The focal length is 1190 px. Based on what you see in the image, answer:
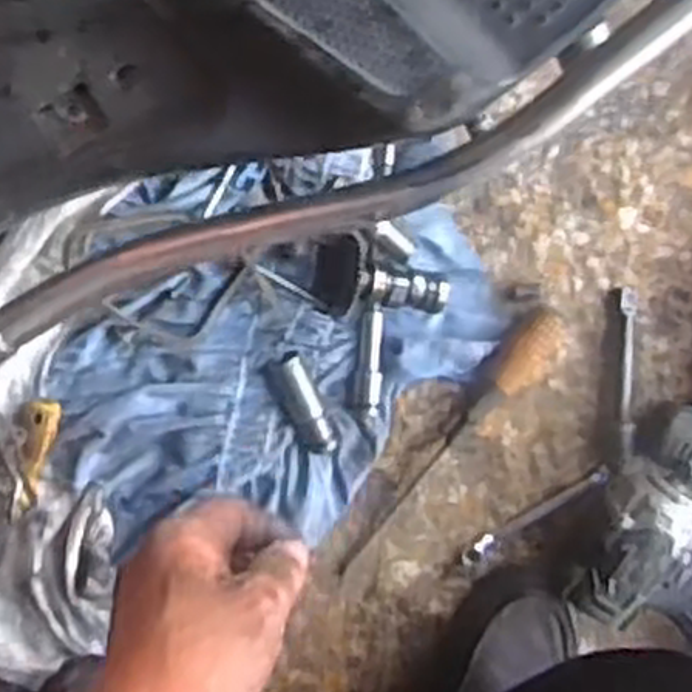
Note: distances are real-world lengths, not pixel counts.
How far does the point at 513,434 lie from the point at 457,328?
0.307 feet

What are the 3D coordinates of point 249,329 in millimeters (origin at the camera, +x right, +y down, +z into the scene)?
(-70, -12, 854)

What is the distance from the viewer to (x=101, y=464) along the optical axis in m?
0.85

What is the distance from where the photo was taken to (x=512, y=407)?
88.0cm

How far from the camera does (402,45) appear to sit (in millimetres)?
427

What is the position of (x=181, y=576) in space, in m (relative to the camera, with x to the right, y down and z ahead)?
(-0.064, 0.090, 0.462)

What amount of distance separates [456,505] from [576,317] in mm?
167

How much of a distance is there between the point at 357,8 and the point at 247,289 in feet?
1.42

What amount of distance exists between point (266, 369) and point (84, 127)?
0.38 metres

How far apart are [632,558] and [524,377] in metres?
0.15

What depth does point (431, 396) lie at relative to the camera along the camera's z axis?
0.88 m

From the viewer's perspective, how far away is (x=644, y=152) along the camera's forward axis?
86.9 cm

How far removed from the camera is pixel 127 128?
482 mm

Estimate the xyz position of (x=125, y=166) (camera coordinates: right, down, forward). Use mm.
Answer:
(-90, -74, 484)

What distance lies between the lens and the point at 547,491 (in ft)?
2.94

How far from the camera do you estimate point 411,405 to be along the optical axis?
88.5 centimetres

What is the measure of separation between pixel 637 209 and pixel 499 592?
303 mm

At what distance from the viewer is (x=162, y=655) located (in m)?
0.44
